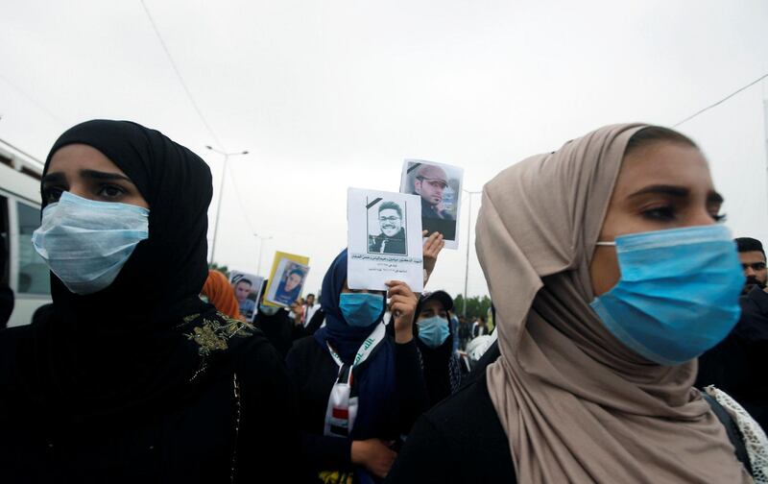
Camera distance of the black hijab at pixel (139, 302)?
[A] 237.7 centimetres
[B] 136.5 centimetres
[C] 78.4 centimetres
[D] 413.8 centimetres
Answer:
[C] 78.4 centimetres
